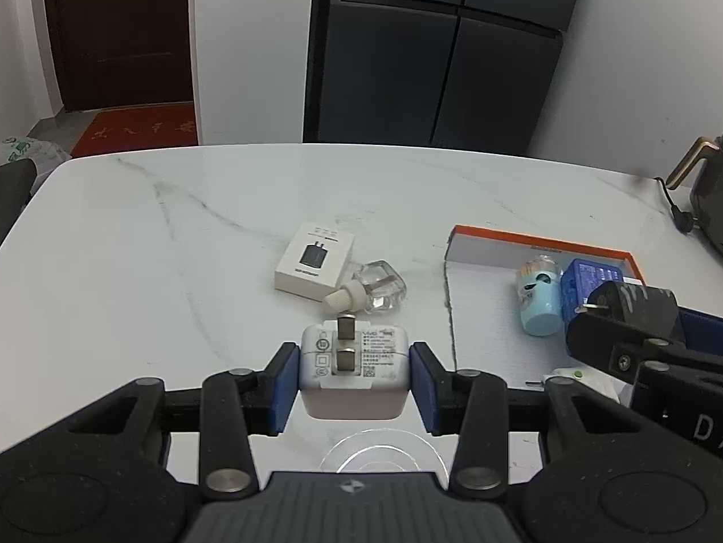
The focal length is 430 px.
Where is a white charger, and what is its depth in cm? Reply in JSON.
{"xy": [355, 375], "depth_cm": 13.6}
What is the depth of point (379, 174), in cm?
54.2
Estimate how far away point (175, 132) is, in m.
1.79
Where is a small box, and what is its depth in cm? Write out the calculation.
Location: (314, 261)
Endpoints: (284, 252), (344, 270)
Apparent span = sqrt((344 - 284)**2 + (270 - 252)**2) = 63 px
True span ~ 5.8 cm
Depth = focal length * true span / apparent span = 430 * 5.8 / 63 = 39.6 cm
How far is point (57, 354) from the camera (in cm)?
30.7
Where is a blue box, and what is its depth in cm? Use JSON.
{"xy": [583, 276], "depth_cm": 33.8}
